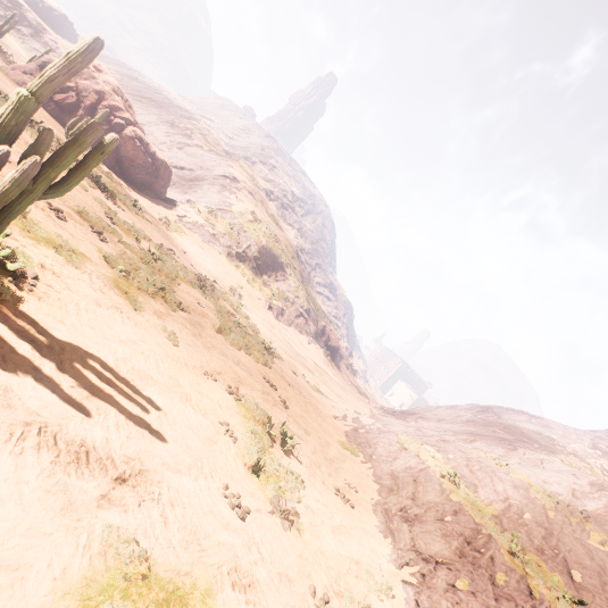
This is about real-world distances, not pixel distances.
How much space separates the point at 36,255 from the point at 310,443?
10049mm

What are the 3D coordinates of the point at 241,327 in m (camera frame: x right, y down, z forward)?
(-3.28, 1.19, 18.96)

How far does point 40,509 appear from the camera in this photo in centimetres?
374

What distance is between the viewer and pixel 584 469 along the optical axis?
23.6 metres

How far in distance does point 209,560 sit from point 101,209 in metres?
14.2

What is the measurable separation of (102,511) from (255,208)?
44746mm

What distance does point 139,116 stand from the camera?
170ft

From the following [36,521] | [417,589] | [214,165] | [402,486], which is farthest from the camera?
[214,165]

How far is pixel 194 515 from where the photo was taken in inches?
217

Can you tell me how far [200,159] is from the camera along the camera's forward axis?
4837 centimetres

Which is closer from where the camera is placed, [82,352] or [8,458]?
[8,458]

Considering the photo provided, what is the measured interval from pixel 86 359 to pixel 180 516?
3.06m

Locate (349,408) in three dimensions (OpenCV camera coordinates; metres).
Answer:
(3.01, 6.93, 24.70)

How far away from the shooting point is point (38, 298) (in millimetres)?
6550

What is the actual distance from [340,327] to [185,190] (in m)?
37.6

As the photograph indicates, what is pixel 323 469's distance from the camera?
1201cm

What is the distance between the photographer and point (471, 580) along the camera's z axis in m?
9.43

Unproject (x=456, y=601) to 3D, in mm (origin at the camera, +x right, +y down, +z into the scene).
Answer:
(3489, 6822, 8692)

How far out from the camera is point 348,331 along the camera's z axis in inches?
2829

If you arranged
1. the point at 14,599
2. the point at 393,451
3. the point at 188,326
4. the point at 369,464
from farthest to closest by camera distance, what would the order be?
1. the point at 393,451
2. the point at 369,464
3. the point at 188,326
4. the point at 14,599

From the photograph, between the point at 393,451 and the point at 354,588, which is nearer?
the point at 354,588

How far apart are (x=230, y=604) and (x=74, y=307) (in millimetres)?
5830
